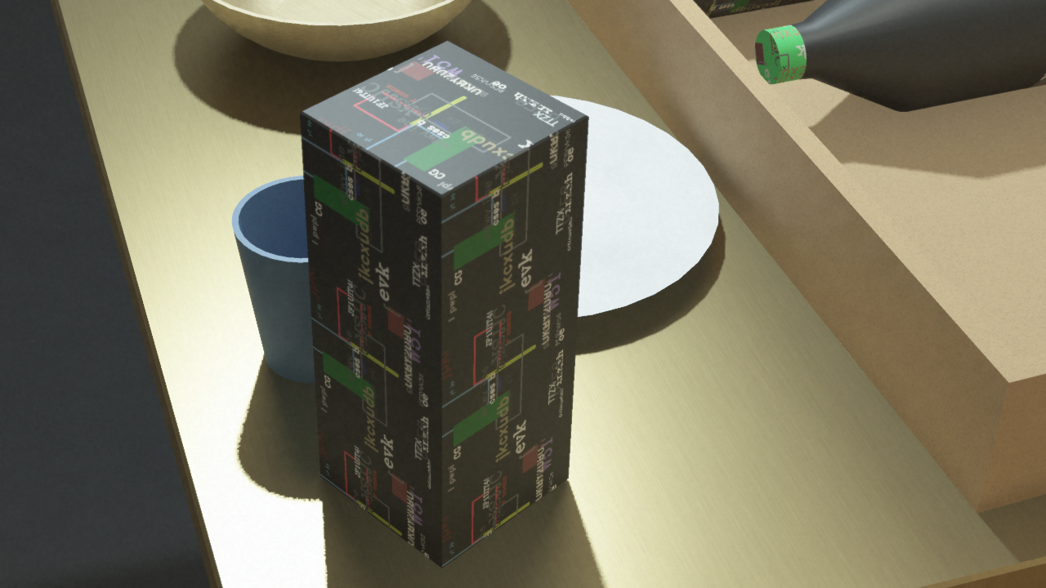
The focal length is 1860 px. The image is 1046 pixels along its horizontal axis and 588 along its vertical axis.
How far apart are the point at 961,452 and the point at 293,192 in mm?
323

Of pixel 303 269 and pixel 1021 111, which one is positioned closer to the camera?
pixel 303 269

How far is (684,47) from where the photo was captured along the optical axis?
1001mm

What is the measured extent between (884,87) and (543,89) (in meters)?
0.19

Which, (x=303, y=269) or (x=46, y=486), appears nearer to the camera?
(x=303, y=269)

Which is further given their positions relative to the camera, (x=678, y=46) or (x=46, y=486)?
(x=46, y=486)

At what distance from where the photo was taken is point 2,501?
2.02 meters

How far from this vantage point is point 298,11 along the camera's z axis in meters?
1.13

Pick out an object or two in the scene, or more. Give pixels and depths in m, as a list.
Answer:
- box [444,293]: 0.684 m

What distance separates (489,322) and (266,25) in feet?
1.23

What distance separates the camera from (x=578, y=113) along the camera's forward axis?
70.1 cm

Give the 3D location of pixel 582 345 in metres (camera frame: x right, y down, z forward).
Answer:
(0.028, 0.025, 0.891)

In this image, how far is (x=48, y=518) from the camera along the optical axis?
200.0 centimetres

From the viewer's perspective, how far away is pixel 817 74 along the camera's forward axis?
1.02 metres

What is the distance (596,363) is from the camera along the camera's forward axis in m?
0.88

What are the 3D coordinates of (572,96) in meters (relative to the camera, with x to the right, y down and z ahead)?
(0.028, -0.113, 1.067)

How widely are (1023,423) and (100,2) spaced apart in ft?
2.08

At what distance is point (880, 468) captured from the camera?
2.719ft
